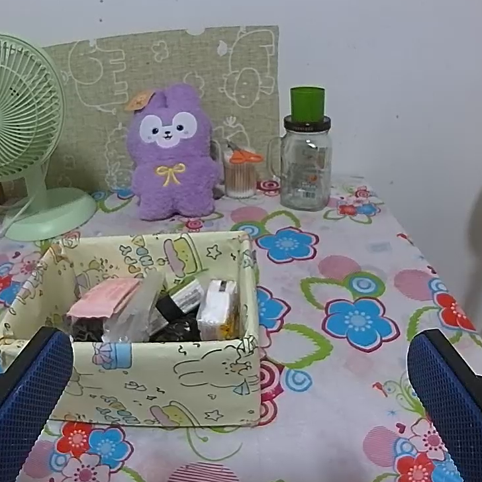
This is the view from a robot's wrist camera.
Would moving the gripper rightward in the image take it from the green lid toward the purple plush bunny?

no

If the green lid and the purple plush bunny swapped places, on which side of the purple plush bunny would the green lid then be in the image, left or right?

left

